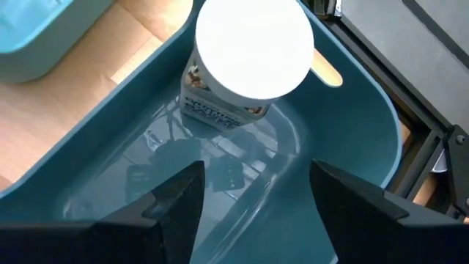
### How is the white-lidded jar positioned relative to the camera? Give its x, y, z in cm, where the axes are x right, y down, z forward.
(0.7, -2.7, 8.4)

